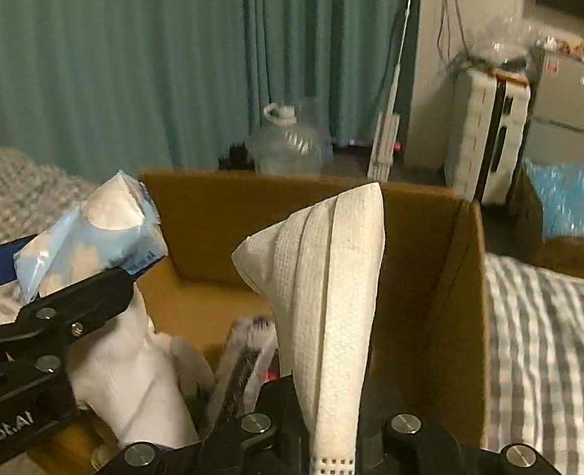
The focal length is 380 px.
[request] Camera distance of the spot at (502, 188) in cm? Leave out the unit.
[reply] 139.9
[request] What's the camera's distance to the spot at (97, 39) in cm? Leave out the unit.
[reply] 96.8
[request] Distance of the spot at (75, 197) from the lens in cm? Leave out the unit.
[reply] 43.2
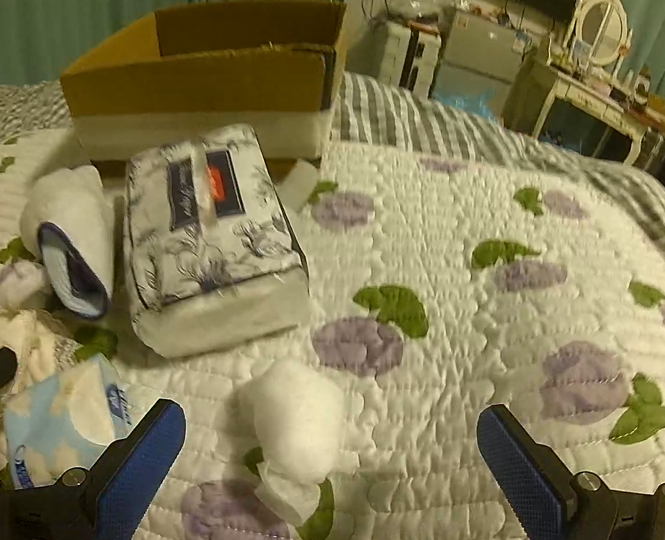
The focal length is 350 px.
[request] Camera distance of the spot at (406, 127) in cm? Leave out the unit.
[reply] 35.4
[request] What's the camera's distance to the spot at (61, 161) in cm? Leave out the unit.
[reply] 27.0
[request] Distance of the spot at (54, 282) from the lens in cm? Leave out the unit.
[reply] 13.6
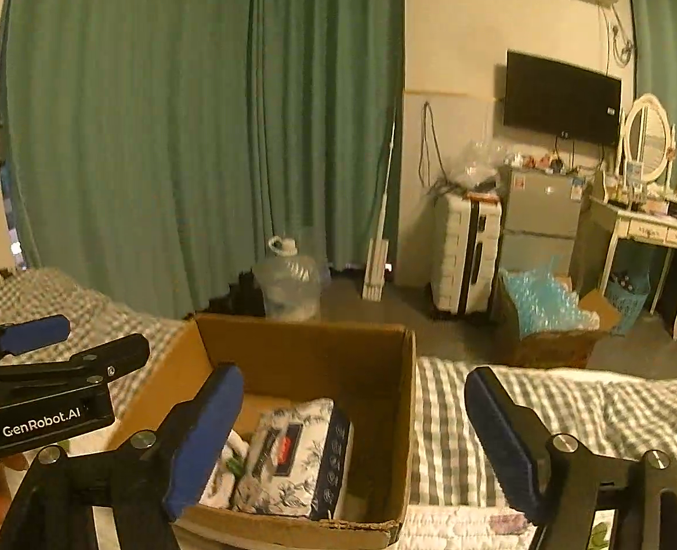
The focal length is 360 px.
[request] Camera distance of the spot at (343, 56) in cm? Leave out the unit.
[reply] 174.4
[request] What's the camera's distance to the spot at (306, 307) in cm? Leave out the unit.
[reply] 160.5
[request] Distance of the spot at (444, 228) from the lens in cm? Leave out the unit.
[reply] 159.8
